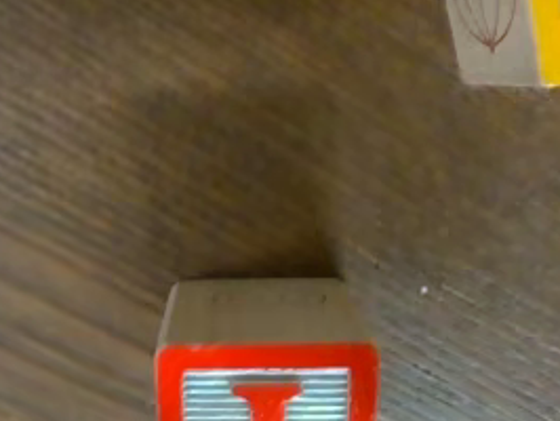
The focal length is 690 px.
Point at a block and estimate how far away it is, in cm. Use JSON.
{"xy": [268, 352], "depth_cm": 9.1}
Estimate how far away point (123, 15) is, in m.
0.105
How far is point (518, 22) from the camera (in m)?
0.082
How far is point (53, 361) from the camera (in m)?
0.123
